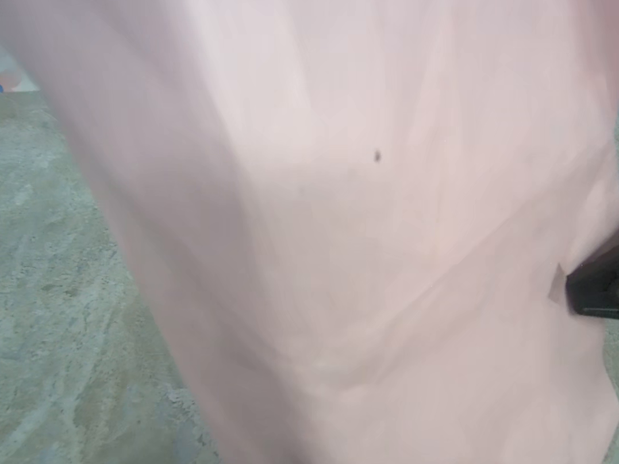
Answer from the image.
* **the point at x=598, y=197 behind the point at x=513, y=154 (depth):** 3.2 centimeters
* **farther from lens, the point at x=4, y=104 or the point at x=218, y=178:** the point at x=4, y=104
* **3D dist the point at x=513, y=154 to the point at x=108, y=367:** 21.6 centimeters
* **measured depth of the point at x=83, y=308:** 24.4 centimeters
